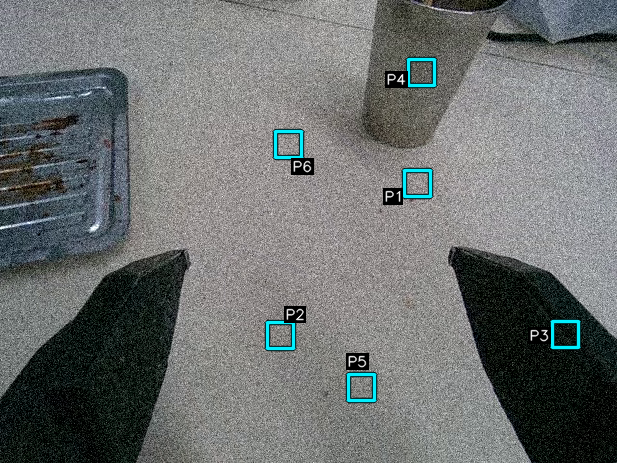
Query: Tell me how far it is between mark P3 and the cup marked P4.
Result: 0.182m
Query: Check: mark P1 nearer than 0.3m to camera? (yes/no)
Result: Yes
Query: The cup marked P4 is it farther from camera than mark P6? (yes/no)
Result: No
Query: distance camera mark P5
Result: 0.153m
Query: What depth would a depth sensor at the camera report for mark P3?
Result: 0.062m
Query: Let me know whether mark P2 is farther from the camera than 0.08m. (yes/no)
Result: Yes
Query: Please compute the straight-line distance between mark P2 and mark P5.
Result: 0.041m
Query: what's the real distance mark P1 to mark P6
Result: 0.087m
